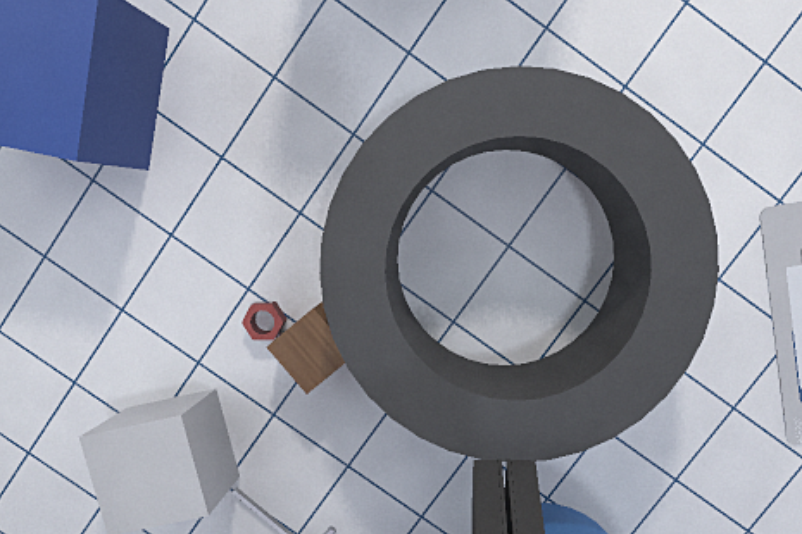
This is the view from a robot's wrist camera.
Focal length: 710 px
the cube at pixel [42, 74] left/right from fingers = 5.0 inches to the left
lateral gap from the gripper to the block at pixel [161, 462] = 4.0 inches to the left
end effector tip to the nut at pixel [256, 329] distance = 5.5 inches
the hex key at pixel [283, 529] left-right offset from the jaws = 2.8 inches to the left
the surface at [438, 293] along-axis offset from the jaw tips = 4.6 inches
